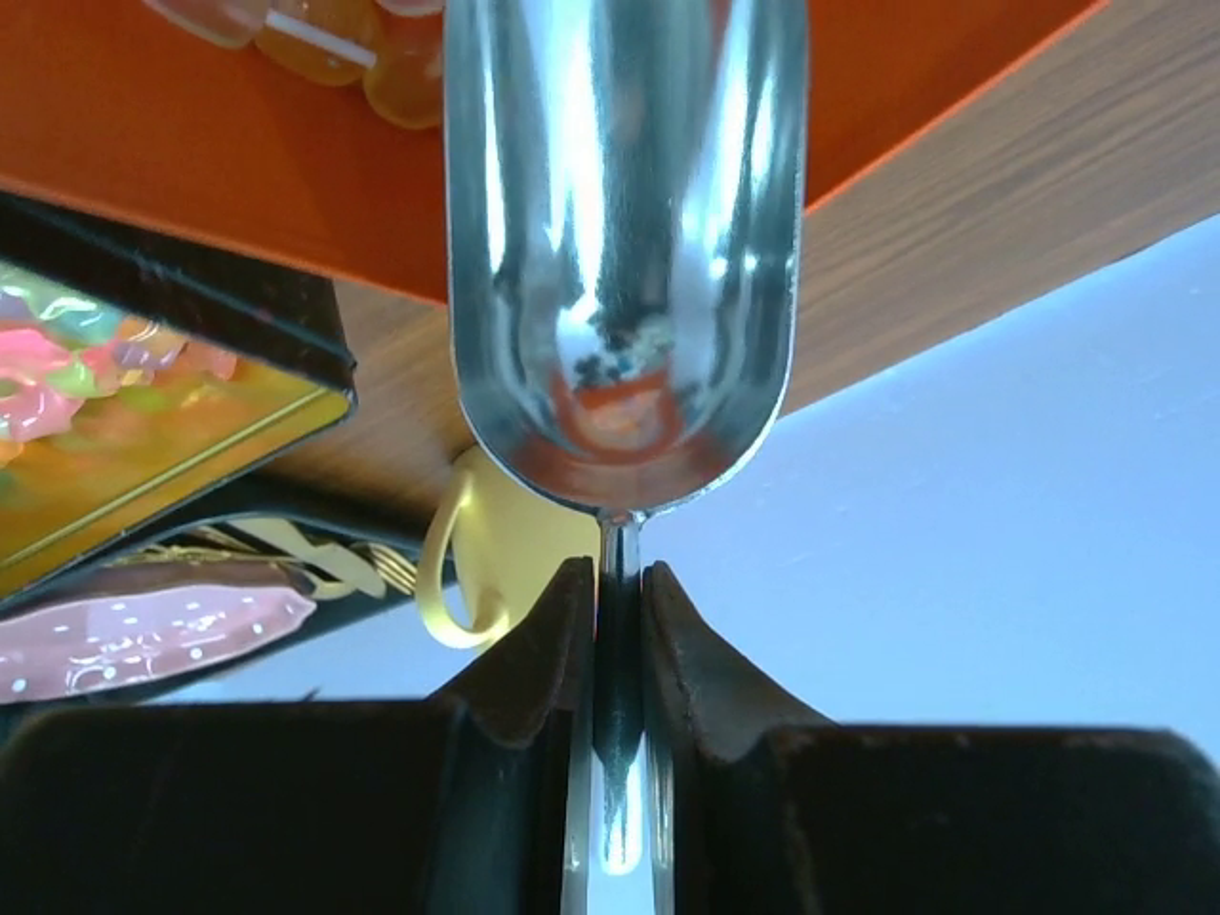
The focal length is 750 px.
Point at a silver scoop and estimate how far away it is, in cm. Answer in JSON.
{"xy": [624, 134], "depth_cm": 10.5}
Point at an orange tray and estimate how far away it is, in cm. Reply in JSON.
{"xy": [155, 128], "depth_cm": 11.3}
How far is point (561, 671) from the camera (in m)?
0.083
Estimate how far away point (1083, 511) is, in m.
0.411
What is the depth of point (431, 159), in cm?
16.3
